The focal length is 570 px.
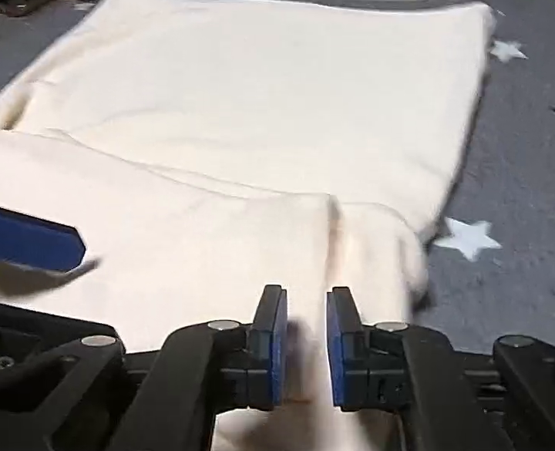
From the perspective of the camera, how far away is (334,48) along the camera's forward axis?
0.316 metres

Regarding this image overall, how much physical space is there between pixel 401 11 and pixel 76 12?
0.265 metres

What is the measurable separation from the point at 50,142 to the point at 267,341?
194mm

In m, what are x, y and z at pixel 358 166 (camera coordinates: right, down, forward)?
(0.035, -0.025, 0.243)

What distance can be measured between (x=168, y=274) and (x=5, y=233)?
0.200 feet

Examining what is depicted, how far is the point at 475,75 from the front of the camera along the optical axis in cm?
27.5

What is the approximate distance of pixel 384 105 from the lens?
0.895 ft

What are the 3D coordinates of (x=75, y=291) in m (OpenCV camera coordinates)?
(-0.076, 0.026, 0.206)

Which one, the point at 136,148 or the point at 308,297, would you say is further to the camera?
the point at 136,148

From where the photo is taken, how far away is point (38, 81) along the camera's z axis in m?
0.330

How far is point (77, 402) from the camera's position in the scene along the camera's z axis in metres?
0.073

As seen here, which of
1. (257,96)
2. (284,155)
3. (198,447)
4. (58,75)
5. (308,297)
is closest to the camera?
(198,447)

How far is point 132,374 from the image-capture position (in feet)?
0.305

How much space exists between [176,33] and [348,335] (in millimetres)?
297

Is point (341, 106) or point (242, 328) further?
point (341, 106)

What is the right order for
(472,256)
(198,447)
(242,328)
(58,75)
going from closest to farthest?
(198,447) < (242,328) < (472,256) < (58,75)

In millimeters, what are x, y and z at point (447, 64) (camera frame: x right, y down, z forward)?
(90, -85, 286)

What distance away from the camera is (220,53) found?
330mm

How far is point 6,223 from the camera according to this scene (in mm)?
182

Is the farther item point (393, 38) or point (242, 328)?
point (393, 38)

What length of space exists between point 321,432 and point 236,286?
0.061 m

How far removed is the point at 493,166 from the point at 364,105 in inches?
2.82

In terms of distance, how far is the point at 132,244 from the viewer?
21.9cm
